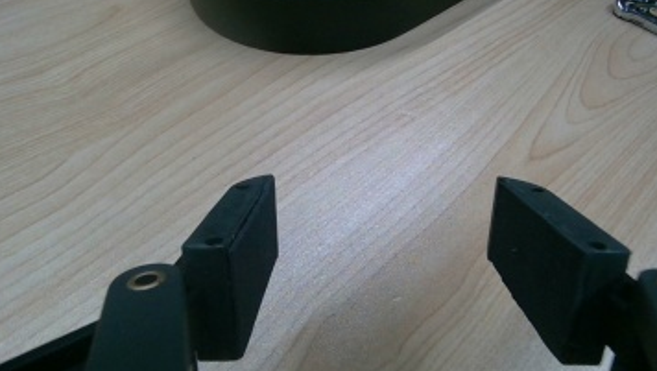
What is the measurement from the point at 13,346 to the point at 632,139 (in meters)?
0.239

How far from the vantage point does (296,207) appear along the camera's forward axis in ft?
0.493

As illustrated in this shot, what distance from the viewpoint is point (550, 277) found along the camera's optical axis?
0.241ft

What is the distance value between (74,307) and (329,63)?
0.146 metres

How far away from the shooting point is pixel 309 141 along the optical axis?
16.9 cm

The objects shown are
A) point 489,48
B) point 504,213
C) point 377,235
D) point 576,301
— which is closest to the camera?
point 576,301

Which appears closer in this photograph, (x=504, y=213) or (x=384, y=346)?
(x=504, y=213)

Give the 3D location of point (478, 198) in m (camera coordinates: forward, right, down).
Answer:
(0.150, 0.057, 0.005)

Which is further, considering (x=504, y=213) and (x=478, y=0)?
(x=478, y=0)

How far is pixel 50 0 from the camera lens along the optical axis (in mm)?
236

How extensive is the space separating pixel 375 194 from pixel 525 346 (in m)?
0.070

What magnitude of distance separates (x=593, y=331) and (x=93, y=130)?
7.48 inches

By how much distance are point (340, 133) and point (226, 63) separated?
7.4 cm

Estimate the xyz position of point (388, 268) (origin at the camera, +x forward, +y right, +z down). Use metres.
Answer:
(0.135, 0.020, 0.028)

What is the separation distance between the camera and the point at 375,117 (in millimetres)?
176

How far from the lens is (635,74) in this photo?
189 mm

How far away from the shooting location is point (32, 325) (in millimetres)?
128

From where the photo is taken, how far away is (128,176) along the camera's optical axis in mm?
161

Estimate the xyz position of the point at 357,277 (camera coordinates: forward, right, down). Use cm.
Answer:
(13.3, 1.0, 3.1)

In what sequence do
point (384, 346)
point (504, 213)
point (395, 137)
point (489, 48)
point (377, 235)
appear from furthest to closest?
point (489, 48), point (395, 137), point (377, 235), point (384, 346), point (504, 213)

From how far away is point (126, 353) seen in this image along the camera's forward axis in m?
0.054

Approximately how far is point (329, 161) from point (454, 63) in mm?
88

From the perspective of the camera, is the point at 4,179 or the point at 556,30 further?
the point at 556,30
